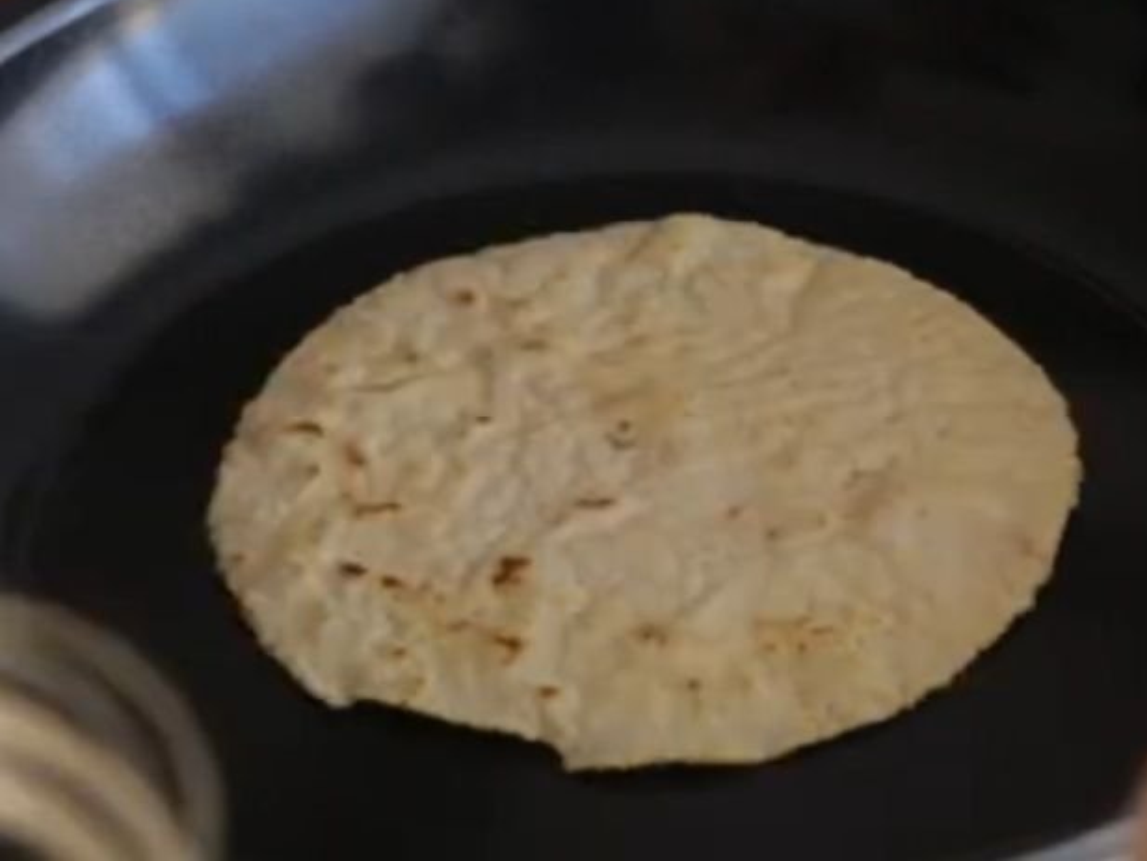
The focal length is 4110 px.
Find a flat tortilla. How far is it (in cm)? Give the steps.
Location: (649, 491)
Endpoints: (210, 514), (1073, 476)
Size in pixels = sqrt((1073 - 210)^2 + (514 - 476)^2) = 864 px
True size: about 15.0 cm
Distance = focal length * true size / size in pixels = 4110 * 15.0 / 864 = 71.4 cm
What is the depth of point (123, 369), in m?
0.744
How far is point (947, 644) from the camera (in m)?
0.677
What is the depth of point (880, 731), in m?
0.663
